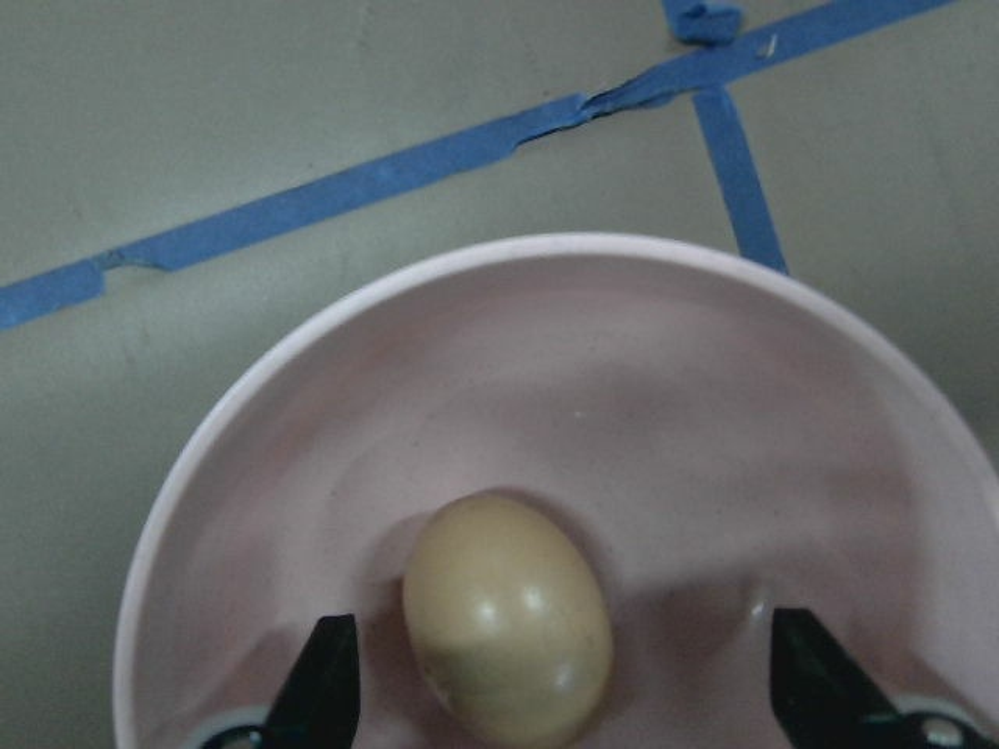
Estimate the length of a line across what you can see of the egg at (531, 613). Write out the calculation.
Physical size ≈ 4.1 cm
Endpoints: (417, 660), (598, 587)
Size in the image = √((598 - 417)² + (660 - 587)²) = 195 px
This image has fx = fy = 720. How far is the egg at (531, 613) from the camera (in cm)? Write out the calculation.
Distance = focal length · physical size / size in the image = 720 · 4.1 / 195 = 15.1 cm
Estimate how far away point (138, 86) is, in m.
0.175
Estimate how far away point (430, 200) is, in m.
0.177
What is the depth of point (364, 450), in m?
0.163
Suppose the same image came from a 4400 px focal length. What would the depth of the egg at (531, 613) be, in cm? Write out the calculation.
Distance = focal length · physical size / size in the image = 4400 · 4.1 / 195 = 92.5 cm
